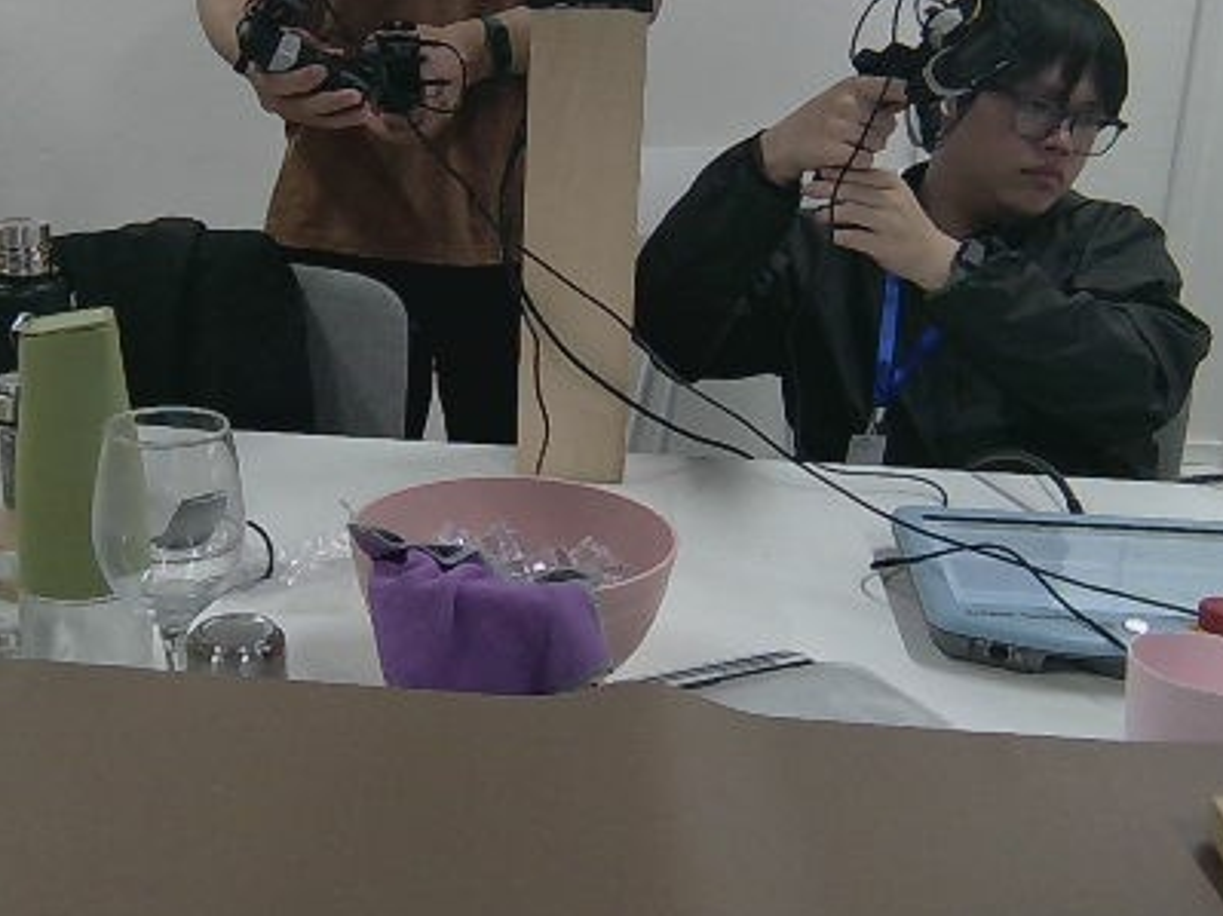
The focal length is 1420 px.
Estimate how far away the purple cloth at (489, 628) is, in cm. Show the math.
Physical size: about 12.9 cm
Endpoints: (371, 607), (609, 651)
Size in pixels = sqrt((609 - 371)^2 + (651 - 607)^2) = 242 px
Distance from the camera = focal length * physical size / size in pixels = 1420 * 12.9 / 242 = 75.7 cm
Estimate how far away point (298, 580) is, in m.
0.968
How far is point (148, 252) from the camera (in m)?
1.428
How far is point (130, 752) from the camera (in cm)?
58.1
